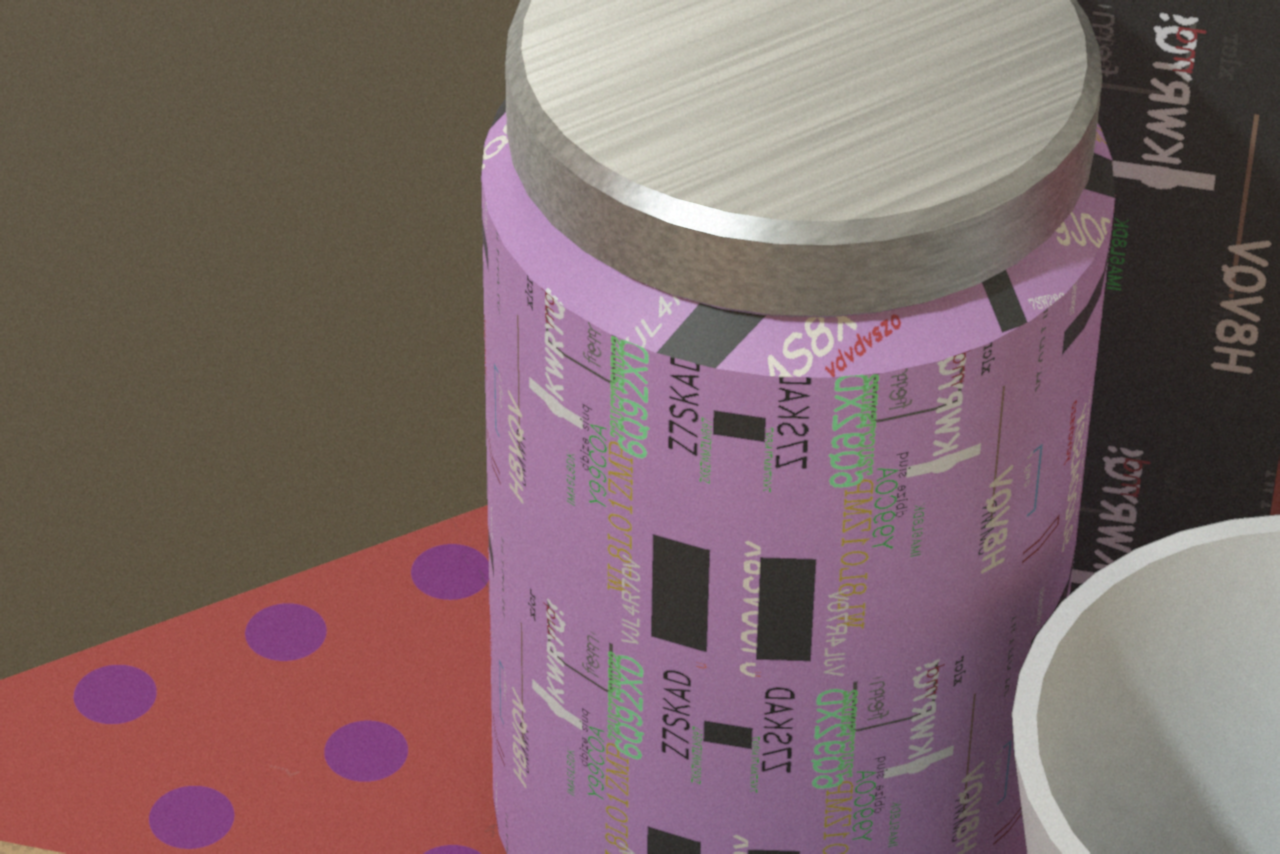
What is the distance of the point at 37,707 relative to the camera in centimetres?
62.0

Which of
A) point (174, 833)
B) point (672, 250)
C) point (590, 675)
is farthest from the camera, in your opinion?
point (174, 833)

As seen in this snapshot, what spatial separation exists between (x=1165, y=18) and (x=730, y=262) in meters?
0.091

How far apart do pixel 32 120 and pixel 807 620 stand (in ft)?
1.597

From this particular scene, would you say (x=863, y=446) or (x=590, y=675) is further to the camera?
(x=590, y=675)

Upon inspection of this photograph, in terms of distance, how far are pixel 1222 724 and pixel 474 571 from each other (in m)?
0.138

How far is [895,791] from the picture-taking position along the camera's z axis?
54.5cm

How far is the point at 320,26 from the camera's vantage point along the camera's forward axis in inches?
39.10

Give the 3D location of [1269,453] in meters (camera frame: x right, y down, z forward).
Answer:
(0.091, 0.004, 0.592)

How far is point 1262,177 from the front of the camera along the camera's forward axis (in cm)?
55.9

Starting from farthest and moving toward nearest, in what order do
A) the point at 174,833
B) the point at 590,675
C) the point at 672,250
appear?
the point at 174,833 > the point at 590,675 > the point at 672,250

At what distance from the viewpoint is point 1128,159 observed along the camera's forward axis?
562 millimetres

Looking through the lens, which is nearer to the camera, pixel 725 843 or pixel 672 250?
pixel 672 250

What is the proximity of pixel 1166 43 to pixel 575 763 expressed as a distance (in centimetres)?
12.5

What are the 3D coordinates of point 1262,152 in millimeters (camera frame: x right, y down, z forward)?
(85, -37, 557)

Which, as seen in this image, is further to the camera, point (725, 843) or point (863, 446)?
point (725, 843)

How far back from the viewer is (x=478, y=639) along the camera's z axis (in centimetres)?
63.2

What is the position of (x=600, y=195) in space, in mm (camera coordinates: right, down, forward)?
(-5, -28, 490)

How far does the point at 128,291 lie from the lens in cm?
101.5

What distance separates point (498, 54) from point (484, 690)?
1.397 ft

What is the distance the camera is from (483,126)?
1.040 m

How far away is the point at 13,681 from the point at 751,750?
5.55 inches

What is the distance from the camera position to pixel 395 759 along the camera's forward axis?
61.3 cm
